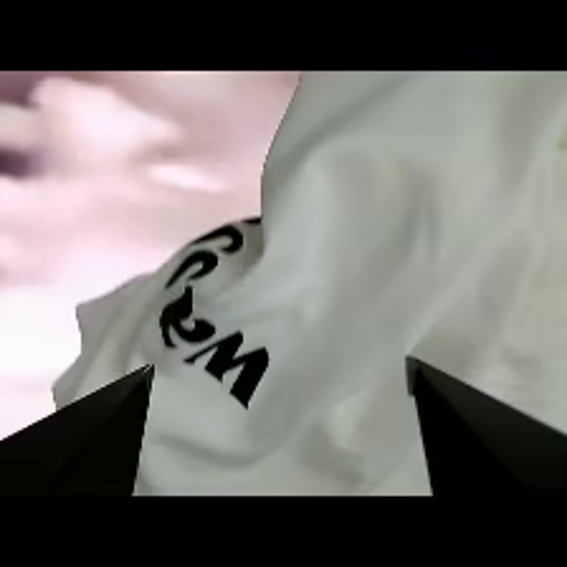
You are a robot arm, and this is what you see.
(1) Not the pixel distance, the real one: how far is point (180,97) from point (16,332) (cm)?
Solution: 16.5
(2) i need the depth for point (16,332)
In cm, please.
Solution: 34.3
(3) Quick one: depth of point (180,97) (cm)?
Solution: 35.4
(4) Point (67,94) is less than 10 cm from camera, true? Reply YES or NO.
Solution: NO
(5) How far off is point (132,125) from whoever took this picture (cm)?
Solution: 35.0
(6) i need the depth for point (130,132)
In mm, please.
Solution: 350
